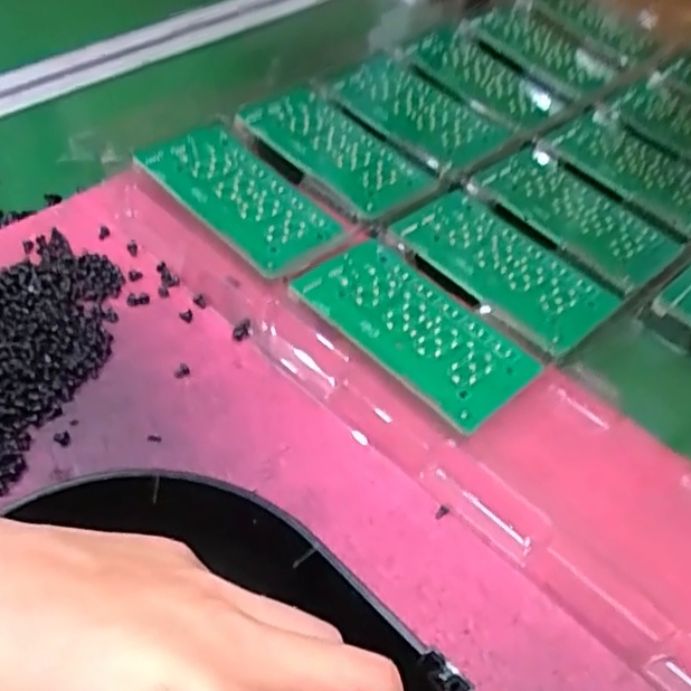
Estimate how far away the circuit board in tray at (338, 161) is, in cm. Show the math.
Endpoints: (261, 102), (405, 206)
True span ≈ 10.0 cm
Span in the image = √((405 − 261)² + (206 − 102)²) = 178 px
Focal length ≈ 730 px
Depth = focal length × true span / span in the image = 730 × 10.0 / 178 = 41.0 cm
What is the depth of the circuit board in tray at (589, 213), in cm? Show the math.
Endpoints: (495, 164), (658, 273)
True span ≈ 10.7 cm
Span in the image = √((658 − 495)² + (273 − 164)²) = 196 px
Depth = focal length × true span / span in the image = 730 × 10.7 / 196 = 39.9 cm
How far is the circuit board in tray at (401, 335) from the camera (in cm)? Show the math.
Endpoints: (331, 257), (507, 401)
True span ≈ 10.2 cm
Span in the image = √((507 − 331)² + (401 − 257)²) = 227 px
Depth = focal length × true span / span in the image = 730 × 10.2 / 227 = 32.8 cm
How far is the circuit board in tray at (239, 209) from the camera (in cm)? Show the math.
Endpoints: (173, 138), (312, 259)
True span ≈ 9.3 cm
Span in the image = √((312 − 173)² + (259 − 138)²) = 184 px
Depth = focal length × true span / span in the image = 730 × 9.3 / 184 = 36.9 cm
